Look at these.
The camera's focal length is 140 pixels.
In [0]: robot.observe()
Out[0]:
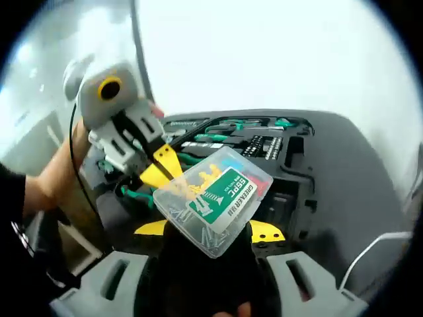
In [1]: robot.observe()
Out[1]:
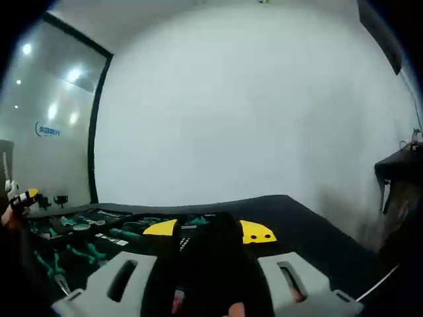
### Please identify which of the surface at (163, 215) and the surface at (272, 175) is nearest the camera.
the surface at (163, 215)

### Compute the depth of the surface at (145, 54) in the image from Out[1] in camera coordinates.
76.8cm

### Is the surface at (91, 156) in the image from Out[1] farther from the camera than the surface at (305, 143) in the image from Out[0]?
yes

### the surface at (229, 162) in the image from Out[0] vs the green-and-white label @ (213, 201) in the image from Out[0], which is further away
the surface at (229, 162) in the image from Out[0]

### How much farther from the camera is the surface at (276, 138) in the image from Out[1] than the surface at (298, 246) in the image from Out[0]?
47.0cm

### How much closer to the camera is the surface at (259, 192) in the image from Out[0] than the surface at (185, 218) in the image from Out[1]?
18.9cm

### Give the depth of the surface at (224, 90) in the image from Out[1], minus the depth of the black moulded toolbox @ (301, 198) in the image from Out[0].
49.6cm

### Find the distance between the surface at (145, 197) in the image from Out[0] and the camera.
17.0cm

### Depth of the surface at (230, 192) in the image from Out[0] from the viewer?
12.3cm

